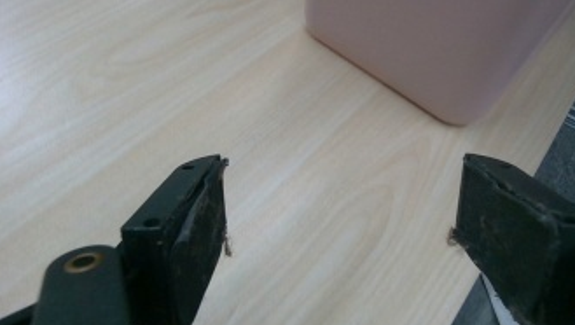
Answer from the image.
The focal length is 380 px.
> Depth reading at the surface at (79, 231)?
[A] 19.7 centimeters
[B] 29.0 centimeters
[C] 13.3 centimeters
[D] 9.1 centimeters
A
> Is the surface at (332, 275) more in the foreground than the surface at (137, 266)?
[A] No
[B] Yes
A
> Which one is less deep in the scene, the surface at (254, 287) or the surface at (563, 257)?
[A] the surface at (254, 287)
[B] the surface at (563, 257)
B
